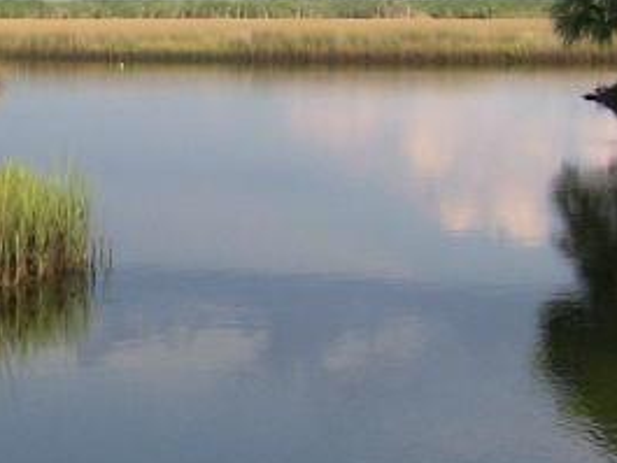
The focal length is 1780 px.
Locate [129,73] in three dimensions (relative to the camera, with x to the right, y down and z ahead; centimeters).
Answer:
(-557, -494, 5532)

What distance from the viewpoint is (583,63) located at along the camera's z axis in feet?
201

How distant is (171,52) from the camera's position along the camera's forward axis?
223 feet

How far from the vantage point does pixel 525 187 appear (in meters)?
23.0

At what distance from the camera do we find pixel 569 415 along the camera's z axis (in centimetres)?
1028

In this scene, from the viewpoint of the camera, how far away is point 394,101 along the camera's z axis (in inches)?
1594

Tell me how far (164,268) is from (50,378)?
452 centimetres

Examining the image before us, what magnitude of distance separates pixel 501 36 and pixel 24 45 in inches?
729

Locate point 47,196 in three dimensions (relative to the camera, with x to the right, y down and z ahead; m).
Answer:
(-2.11, -0.28, 14.37)

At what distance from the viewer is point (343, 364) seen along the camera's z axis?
38.7 ft

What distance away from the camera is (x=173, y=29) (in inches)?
3107

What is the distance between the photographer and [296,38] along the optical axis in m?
67.5

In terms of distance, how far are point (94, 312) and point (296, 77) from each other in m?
39.4

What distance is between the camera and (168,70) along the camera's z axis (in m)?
57.0

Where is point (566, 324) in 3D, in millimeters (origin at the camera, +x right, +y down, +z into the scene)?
(1846, 667, 13267)

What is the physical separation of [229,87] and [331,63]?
1548cm
